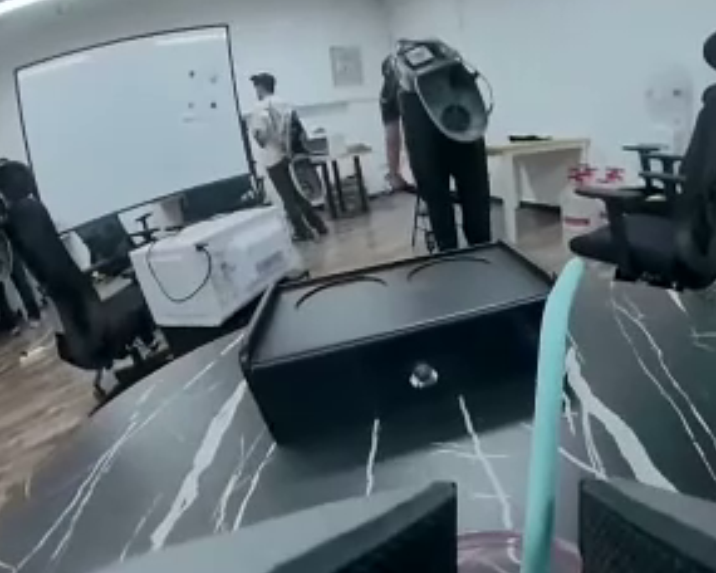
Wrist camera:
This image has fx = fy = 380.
Input: What distance separates the teal straw at <536, 491> from the camera? Roughly is fine.
Output: The depth of the teal straw at <536, 491> is 3 inches.
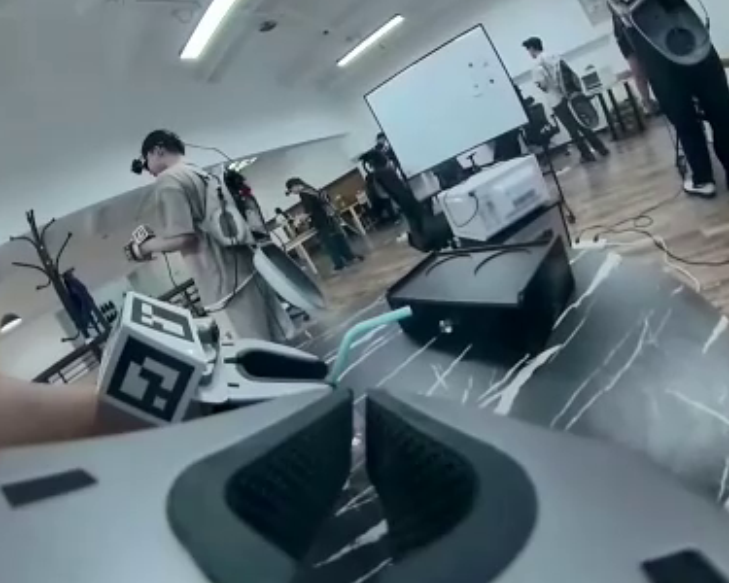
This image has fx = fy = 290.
Input: What distance separates the spot at <173, 319> from the camera? Roughly is fine.
Output: The depth of the spot at <173, 319> is 9 inches.
